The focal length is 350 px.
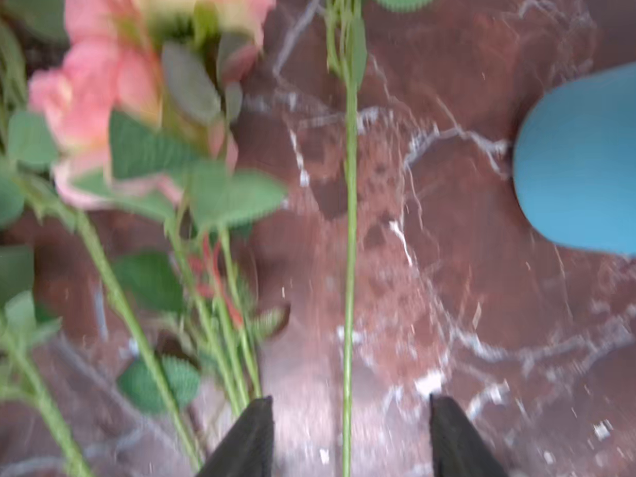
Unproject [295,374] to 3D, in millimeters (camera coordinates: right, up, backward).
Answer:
(-12, -75, -212)

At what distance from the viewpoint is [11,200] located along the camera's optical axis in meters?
0.17

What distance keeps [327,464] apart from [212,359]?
0.10m

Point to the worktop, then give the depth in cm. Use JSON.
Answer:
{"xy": [582, 394], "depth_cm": 24.8}

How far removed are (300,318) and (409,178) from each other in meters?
0.10

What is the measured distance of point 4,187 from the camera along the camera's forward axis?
0.17 m

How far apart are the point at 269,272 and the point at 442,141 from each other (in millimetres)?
128

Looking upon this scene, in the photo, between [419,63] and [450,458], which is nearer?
[450,458]

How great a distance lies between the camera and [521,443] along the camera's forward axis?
24.5cm

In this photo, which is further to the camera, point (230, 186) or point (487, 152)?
point (487, 152)

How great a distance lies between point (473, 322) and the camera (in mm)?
226

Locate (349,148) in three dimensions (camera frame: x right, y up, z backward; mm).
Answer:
(18, 47, -191)

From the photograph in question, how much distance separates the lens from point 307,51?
0.19 metres

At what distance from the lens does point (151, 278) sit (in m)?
0.15

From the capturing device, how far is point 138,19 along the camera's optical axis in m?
0.13

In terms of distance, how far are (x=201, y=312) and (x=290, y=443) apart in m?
0.10

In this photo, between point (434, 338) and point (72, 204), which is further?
point (434, 338)

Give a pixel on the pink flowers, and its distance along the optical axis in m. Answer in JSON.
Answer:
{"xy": [152, 45], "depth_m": 0.136}

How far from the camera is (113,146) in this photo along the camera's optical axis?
10.6cm
